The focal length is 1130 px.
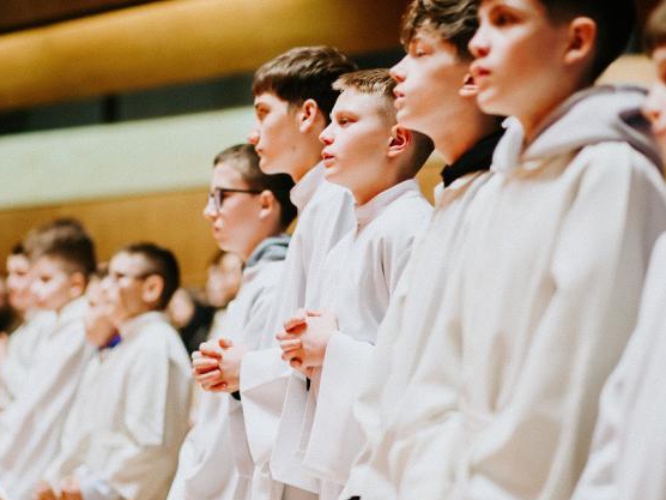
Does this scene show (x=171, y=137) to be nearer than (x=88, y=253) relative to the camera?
No

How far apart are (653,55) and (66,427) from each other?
363 centimetres

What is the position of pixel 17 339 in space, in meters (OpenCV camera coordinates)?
(-1.58, 0.45, 5.72)

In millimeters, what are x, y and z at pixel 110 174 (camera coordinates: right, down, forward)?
(-1739, -590, 8948)

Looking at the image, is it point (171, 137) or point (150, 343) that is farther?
point (171, 137)

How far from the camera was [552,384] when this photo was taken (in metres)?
1.78

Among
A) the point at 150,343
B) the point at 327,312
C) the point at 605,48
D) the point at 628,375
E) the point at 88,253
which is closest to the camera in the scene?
the point at 628,375

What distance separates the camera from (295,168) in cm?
339

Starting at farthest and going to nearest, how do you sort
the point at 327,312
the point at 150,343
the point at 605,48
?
the point at 150,343
the point at 327,312
the point at 605,48

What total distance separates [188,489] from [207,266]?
4.94 metres

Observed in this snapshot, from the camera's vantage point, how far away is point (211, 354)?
323cm

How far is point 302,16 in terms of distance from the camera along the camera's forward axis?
274 inches

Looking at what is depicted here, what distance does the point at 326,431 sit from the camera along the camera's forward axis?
2.67 m

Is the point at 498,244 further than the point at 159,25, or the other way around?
the point at 159,25

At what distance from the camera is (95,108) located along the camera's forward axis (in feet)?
28.6

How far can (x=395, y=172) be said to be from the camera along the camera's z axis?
294cm

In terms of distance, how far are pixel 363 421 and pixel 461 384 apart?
1.16 ft

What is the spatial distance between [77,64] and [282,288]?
5.55m

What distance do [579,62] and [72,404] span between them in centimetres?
351

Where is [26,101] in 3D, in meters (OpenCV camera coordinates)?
(-2.35, -1.14, 8.82)

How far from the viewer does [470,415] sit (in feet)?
6.33

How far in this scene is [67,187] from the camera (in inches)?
360

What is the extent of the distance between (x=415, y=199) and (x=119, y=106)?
6.06 metres
